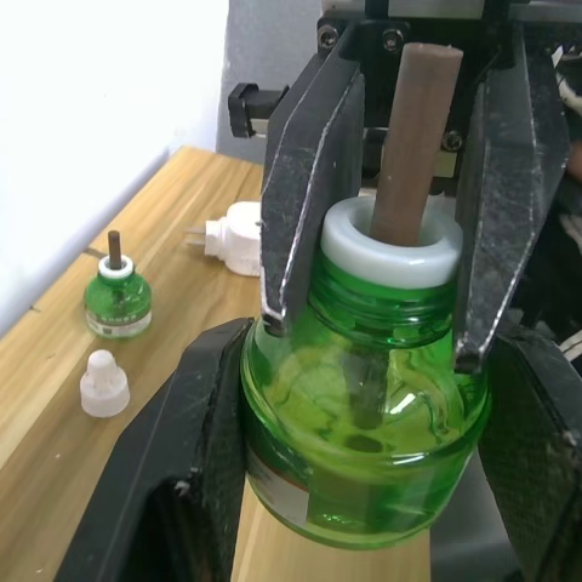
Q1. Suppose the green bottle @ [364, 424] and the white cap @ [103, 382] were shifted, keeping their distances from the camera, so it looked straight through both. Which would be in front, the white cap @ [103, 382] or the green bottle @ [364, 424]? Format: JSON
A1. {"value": "the green bottle"}

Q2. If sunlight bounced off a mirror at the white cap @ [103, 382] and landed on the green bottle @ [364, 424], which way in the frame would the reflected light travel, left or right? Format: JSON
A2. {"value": "right"}

